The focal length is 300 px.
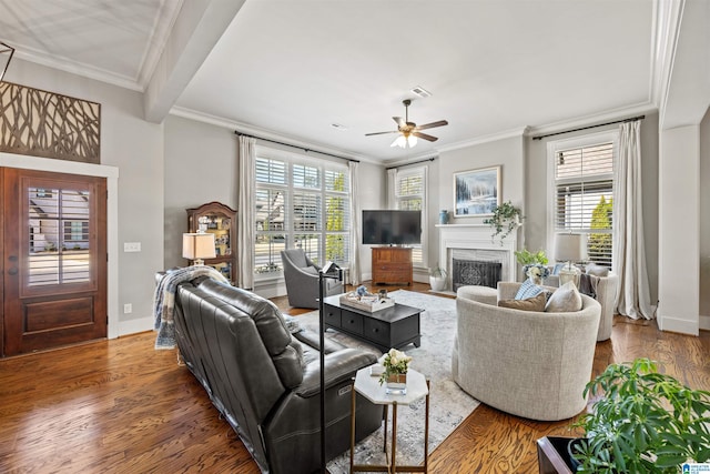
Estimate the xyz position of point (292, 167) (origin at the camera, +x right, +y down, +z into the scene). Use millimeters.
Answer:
(-1252, -1396, 6082)

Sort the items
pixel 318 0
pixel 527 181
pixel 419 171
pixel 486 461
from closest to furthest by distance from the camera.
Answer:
pixel 486 461
pixel 318 0
pixel 527 181
pixel 419 171

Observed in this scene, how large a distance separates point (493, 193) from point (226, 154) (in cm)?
487

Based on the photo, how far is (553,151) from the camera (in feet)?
17.5

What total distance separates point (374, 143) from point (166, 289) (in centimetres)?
499

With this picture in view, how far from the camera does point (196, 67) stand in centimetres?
269

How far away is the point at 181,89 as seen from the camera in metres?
3.11

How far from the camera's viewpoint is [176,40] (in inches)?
103

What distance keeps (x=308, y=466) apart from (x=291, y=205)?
4948mm

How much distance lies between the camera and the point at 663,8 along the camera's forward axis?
2369 millimetres

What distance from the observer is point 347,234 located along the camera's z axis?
717cm

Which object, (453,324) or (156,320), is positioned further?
(453,324)

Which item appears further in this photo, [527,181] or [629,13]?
[527,181]

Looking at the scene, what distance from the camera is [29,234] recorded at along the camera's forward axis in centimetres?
321

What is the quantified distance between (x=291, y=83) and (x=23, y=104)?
2.82 meters

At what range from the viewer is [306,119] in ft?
16.3

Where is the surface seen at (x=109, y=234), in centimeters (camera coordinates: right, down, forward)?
(-297, -3, 368)

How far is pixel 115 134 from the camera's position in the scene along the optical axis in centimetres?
375

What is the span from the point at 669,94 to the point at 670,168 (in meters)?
1.35

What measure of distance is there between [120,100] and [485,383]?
499 cm

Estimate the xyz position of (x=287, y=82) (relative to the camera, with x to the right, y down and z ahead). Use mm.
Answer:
(-828, -1903, 3758)

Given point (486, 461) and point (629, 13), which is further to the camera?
point (629, 13)

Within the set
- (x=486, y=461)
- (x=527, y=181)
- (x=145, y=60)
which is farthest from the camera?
(x=527, y=181)
